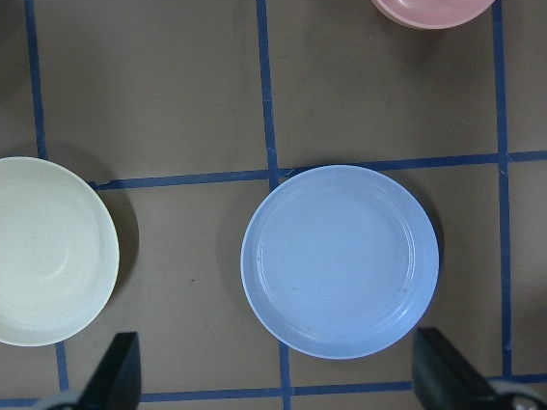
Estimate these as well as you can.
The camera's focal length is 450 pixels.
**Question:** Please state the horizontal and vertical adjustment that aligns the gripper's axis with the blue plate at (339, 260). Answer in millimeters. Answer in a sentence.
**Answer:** It's 91 millimetres to the right and 64 millimetres down in the gripper's frame.

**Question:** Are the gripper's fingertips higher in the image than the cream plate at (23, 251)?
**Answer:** No.

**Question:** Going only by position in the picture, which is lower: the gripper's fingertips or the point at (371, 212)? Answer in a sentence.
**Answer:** In the picture, the gripper's fingertips appear lower than the point at (371, 212).

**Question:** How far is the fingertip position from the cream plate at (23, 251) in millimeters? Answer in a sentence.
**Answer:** Measured from the fingertips, the cream plate at (23, 251) is 407 millimetres away.

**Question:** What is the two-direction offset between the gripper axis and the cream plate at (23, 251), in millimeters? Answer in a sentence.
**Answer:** The gripper should go 247 millimetres to the left and 57 millimetres down.

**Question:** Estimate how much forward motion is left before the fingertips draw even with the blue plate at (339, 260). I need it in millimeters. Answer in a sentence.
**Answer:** The blue plate at (339, 260) lies ahead of the gripper tips, along the gripper axis, by 309 millimetres.

